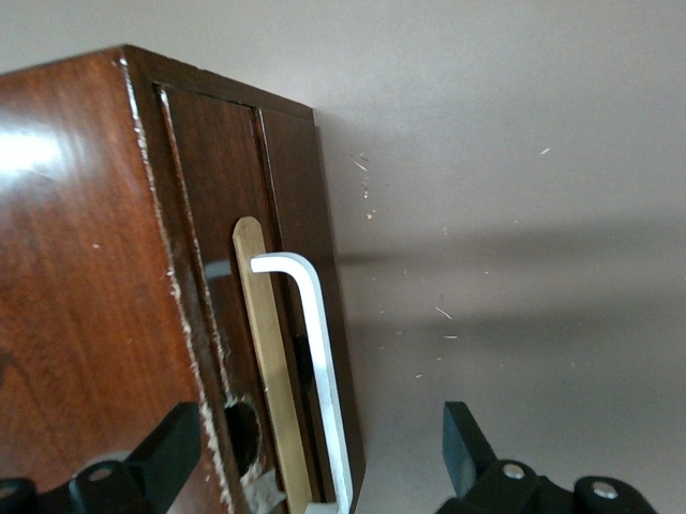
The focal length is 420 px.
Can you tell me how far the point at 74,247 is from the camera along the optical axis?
0.168 meters

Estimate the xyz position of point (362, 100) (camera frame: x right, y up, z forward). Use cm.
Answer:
(1.3, 12.9, 32.9)

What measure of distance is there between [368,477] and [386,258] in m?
0.228

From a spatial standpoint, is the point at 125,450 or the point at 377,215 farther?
the point at 377,215

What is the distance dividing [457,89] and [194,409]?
0.282m

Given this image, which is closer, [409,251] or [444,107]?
[444,107]

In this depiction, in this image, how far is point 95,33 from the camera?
36.8 centimetres

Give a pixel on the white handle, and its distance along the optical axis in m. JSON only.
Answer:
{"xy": [315, 343], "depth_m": 0.208}

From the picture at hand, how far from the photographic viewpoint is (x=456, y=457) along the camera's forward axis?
13.2 cm

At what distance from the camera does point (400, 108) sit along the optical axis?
0.325 metres

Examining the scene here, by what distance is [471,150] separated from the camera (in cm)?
32.0

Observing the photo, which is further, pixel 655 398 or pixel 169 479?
pixel 655 398

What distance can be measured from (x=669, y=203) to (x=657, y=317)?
0.087m

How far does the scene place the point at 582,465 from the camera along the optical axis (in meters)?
0.360

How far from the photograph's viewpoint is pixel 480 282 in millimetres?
343

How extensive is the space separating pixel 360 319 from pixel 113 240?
24.6cm

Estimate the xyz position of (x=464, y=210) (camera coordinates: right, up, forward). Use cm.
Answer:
(9.5, 4.1, 33.2)

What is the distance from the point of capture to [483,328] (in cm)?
35.2
